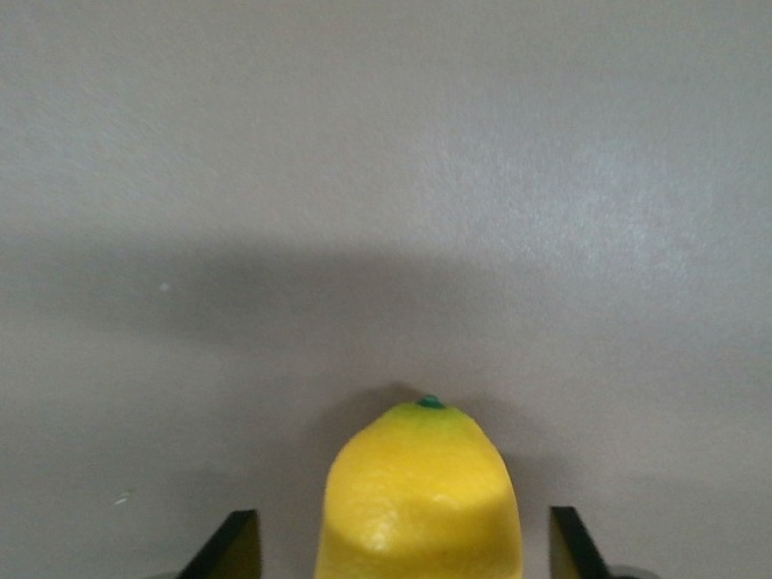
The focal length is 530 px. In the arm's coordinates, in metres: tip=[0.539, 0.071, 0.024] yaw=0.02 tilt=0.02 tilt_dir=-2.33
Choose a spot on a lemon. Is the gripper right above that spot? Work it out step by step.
Lemon: pixel (418, 566)
Going straight down, the gripper lands at: (404, 520)
Error right in the picture ≈ 0.006 m
Error up in the picture ≈ 0.003 m
Picture right, in the arm's axes = (cos(yaw), sin(yaw)) = (cos(0.02), sin(0.02)) = (1.000, 0.020)
Picture up, in the arm's axes = (-sin(yaw), cos(yaw)) = (-0.020, 1.000)
Move = error right × picture right + error up × picture up = 0.006 × (1.000, 0.020) + 0.003 × (-0.020, 1.000) = (0.006, 0.003) m
New position = tip + move = (0.539, 0.071) + (0.006, 0.003) = (0.545, 0.074) m
Length of the move = √(0.006² + 0.003²) = 0.007 m
Lined up (within 0.02 m)? 0.007 < 0.02, so yes
